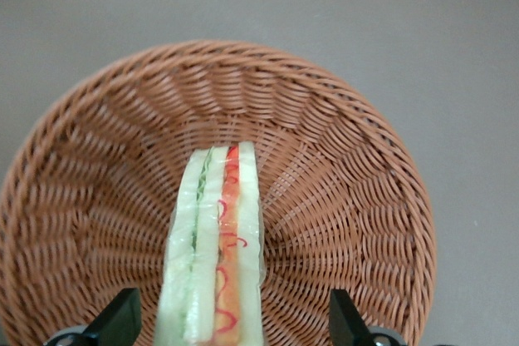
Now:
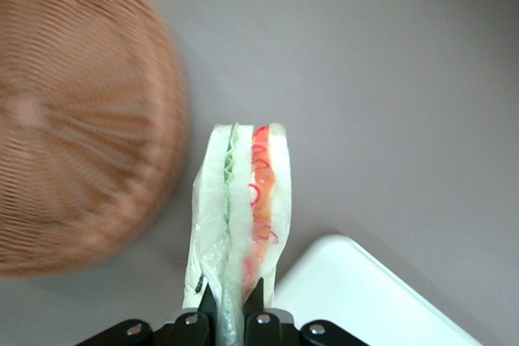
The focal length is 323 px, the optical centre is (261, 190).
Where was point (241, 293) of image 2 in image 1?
moved
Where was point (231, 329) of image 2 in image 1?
moved
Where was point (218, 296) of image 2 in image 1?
moved
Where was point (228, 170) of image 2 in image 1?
moved
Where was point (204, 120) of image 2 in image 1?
hidden
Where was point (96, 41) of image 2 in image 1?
[318, 187]
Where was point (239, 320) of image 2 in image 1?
moved
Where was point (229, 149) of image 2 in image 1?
moved
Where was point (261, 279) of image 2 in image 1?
moved
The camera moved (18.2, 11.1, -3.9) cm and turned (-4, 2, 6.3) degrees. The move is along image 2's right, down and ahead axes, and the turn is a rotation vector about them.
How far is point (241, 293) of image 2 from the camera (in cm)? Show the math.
In image 1: it moved, so can't triangulate
Depth by eye ≈ 12.7 cm
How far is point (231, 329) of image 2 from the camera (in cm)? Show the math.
In image 1: it moved, so can't triangulate
Depth by eye ≈ 12.0 cm
